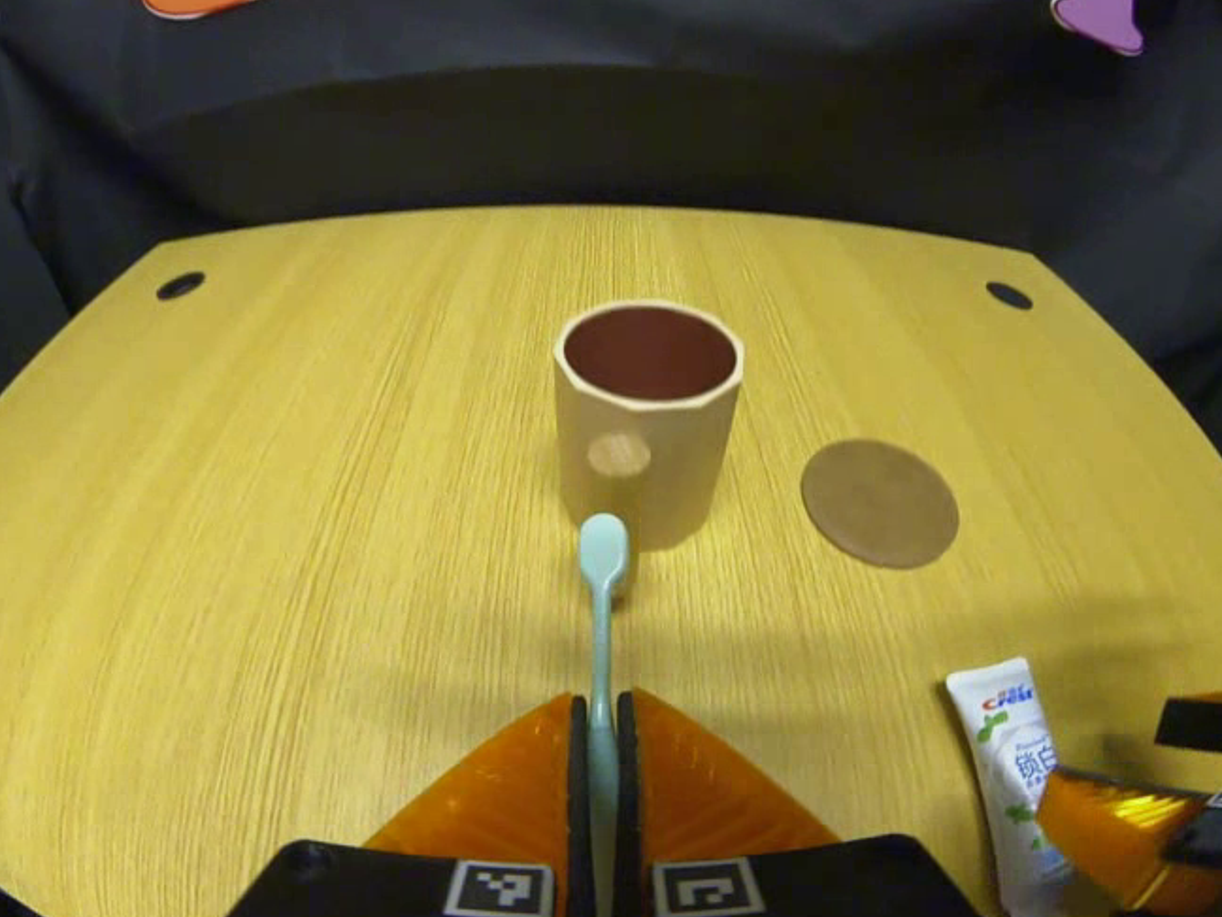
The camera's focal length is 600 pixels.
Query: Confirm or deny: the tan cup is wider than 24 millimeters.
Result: yes
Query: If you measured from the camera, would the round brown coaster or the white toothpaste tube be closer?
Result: the white toothpaste tube
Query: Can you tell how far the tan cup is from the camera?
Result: 231 millimeters
